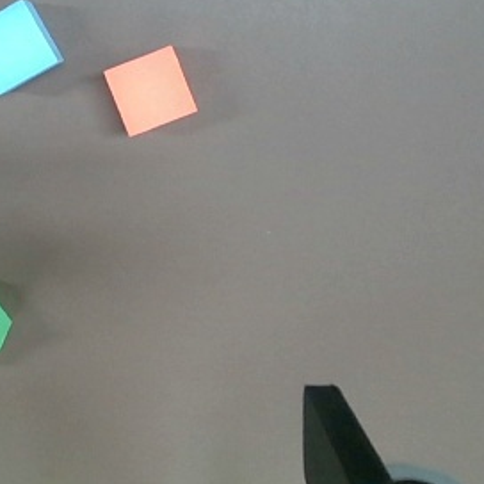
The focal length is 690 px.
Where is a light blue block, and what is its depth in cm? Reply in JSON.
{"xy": [13, 48], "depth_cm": 57.5}
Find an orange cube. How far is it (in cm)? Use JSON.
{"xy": [148, 84], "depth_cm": 58.0}
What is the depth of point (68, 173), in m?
0.651
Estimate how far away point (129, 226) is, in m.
0.659
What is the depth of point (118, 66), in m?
0.578
